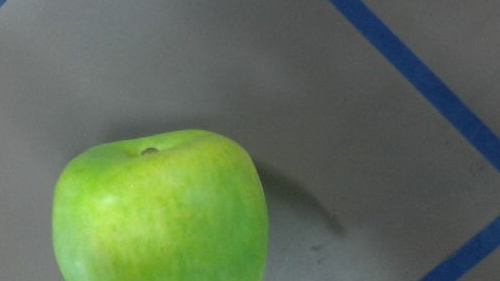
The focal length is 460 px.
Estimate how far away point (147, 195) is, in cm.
14.6
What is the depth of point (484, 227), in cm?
19.9
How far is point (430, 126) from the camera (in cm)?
20.2
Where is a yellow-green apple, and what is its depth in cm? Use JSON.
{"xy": [161, 235], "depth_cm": 14.5}
